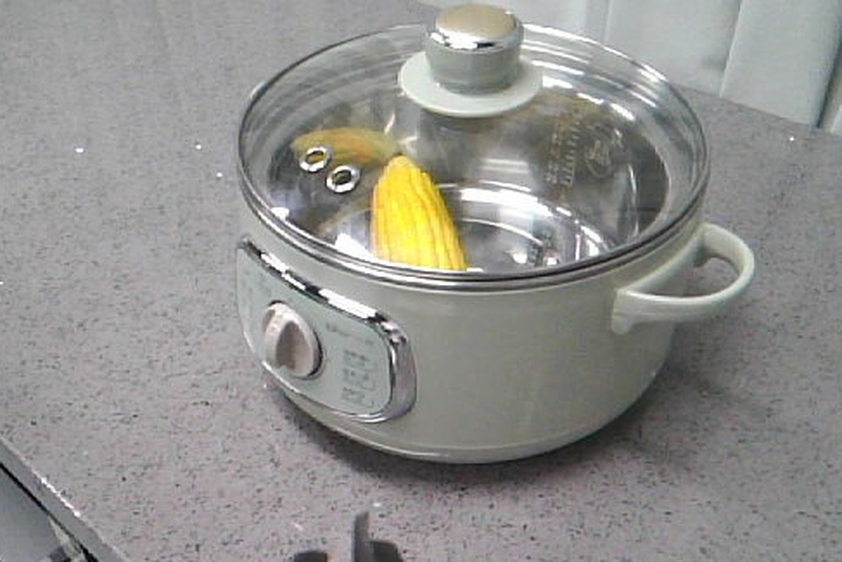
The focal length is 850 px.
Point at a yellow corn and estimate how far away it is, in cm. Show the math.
Pixel: (412, 220)
Endpoints: (372, 212), (448, 212)
Span in the image = 448 - 372 = 76 px
Actual span ≈ 4.2 cm
Depth = focal length × actual span / span in the image = 850 × 4.2 / 76 = 47.0 cm
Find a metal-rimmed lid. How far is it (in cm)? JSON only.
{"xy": [562, 177], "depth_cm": 49.4}
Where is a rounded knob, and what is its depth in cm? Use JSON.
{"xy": [293, 348], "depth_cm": 41.1}
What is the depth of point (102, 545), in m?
0.444
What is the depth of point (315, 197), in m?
0.473
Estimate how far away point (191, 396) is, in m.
0.510
